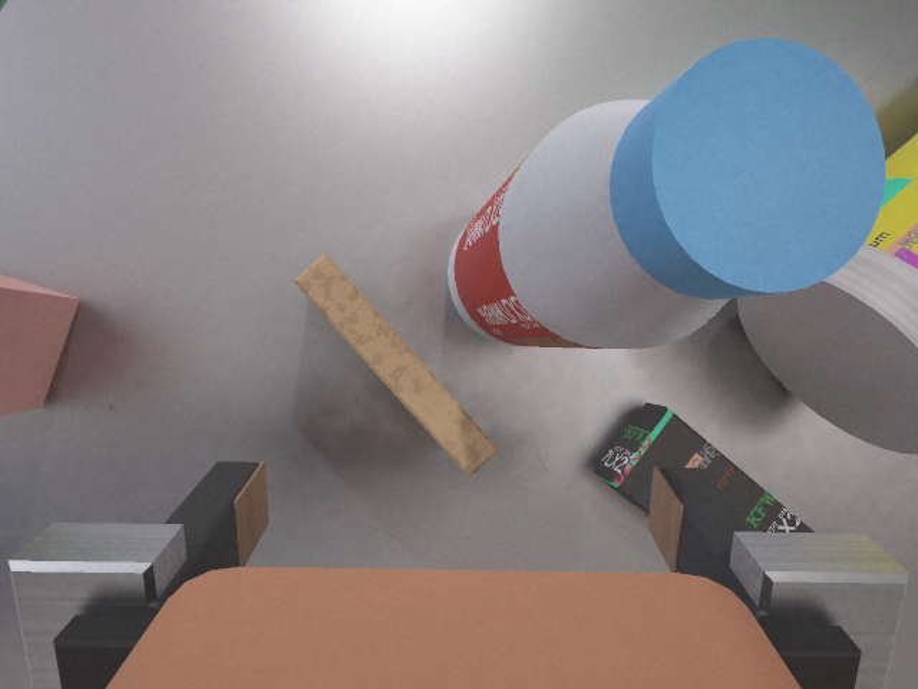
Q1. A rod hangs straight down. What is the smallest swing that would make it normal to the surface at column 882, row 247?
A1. 48°

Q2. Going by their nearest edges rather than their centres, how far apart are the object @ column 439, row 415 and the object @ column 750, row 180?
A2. 0.8 inches

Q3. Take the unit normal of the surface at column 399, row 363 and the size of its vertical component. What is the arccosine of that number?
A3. 0°

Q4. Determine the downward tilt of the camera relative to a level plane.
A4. 82°

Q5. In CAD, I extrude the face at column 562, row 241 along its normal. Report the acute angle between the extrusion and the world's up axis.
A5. 70°

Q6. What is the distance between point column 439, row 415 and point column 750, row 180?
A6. 3.7 inches

